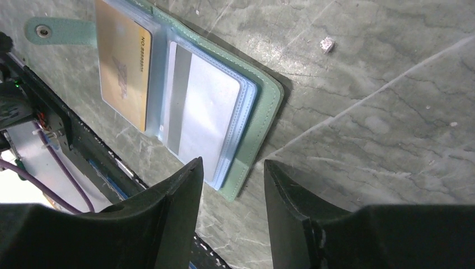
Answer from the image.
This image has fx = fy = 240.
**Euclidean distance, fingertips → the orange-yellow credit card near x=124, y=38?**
0.108 metres.

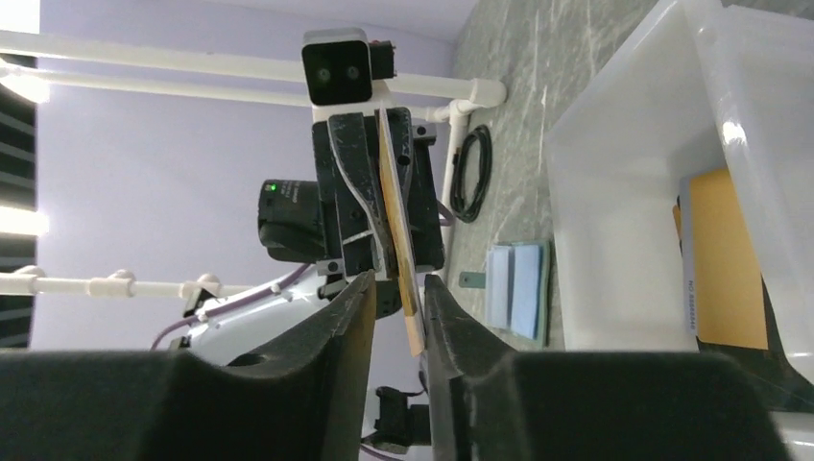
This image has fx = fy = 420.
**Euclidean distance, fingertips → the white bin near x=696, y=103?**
0.181 metres.

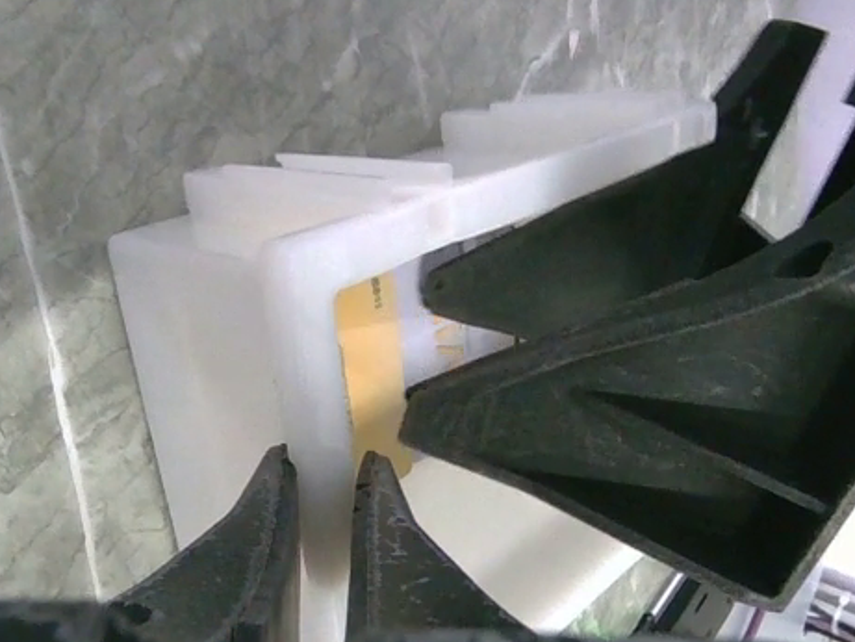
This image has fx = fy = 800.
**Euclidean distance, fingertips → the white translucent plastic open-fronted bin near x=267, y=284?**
0.043 metres.

